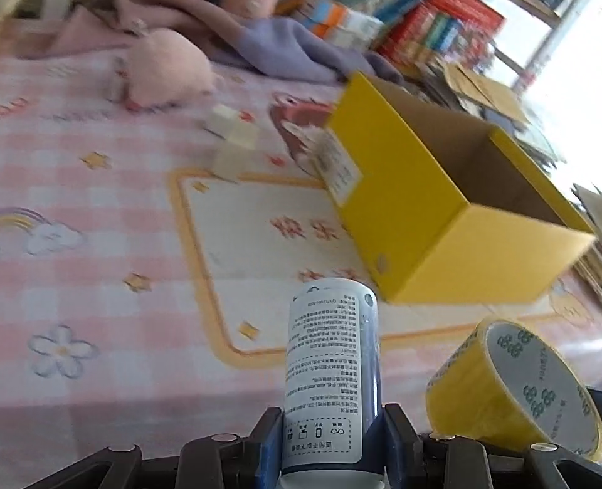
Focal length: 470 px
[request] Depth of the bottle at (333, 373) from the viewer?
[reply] 0.133 m
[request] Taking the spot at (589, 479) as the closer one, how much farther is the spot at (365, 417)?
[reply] 0.055 m
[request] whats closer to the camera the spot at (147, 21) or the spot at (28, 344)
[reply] the spot at (28, 344)
